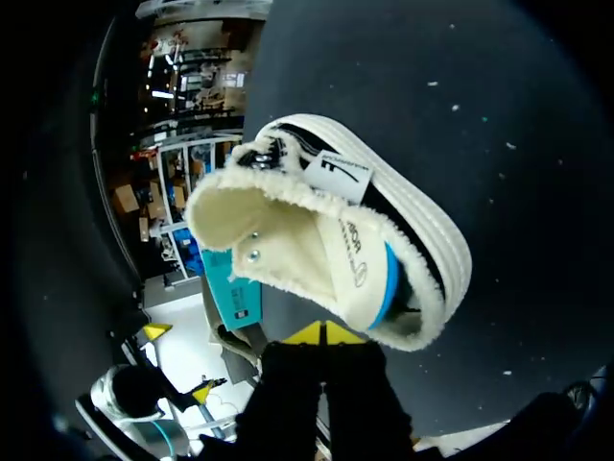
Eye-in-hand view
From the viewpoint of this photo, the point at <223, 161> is 7.5 feet away.
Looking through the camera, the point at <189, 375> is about 7.3 feet away.
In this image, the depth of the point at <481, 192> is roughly 0.3 feet.
